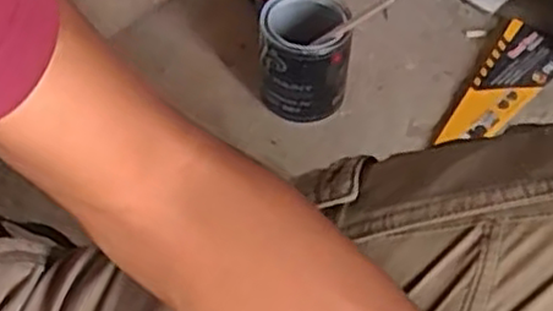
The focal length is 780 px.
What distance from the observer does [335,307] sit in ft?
1.121

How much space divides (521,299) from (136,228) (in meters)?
0.189

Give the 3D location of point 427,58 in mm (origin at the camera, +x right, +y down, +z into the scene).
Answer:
(200, -128, 1017)

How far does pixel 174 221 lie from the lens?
1.128 feet

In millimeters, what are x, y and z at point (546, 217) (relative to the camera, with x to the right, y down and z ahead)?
(132, 30, 376)

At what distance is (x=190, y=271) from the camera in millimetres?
349

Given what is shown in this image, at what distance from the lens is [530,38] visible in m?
1.033

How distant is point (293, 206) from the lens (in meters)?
0.354

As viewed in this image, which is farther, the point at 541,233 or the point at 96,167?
the point at 541,233

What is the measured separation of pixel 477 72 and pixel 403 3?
0.512ft

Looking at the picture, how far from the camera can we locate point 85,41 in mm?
318

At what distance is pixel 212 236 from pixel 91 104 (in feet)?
0.259

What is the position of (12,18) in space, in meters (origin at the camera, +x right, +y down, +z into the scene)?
(-0.094, -0.049, 0.282)

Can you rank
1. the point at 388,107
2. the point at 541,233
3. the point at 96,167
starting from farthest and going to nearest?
the point at 388,107 → the point at 541,233 → the point at 96,167

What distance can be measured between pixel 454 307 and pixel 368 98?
2.033ft

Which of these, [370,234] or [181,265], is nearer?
[181,265]

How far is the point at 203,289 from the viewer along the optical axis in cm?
35.0

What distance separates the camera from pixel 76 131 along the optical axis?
12.32 inches

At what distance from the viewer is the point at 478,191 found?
388 mm

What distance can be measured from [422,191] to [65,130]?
0.601 feet

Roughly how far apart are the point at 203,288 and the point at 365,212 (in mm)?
100

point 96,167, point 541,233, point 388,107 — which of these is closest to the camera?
point 96,167

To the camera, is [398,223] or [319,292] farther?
[398,223]
